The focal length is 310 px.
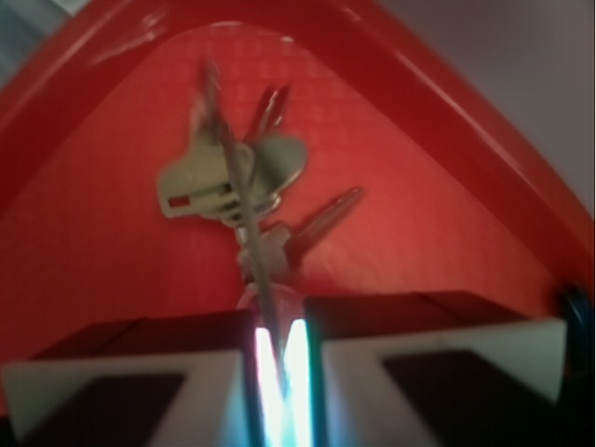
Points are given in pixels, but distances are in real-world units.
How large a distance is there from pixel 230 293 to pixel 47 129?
0.251 feet

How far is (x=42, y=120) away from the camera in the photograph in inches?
3.47

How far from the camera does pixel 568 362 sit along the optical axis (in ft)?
0.33

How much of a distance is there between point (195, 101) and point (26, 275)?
0.247 feet

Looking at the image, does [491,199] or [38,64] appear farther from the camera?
[491,199]

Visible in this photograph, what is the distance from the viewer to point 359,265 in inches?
3.87

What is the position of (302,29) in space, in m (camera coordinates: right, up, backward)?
(0.006, 0.066, -0.099)

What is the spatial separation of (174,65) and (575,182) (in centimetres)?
13.8

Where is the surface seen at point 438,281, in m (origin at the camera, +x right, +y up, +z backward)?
(0.052, -0.018, -0.101)

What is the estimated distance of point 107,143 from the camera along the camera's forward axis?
0.307 ft

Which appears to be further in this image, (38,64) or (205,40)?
(205,40)

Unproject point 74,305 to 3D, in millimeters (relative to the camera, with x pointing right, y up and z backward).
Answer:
(-63, -23, -89)

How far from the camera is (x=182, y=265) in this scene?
0.09m

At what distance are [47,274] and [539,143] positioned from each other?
159 mm

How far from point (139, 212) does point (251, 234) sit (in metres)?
0.04

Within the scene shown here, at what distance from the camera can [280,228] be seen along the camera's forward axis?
0.311 feet

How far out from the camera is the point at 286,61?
10.2 centimetres

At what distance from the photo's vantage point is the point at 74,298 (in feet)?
0.29

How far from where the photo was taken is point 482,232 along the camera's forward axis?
0.340 feet

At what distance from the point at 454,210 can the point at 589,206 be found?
47 millimetres
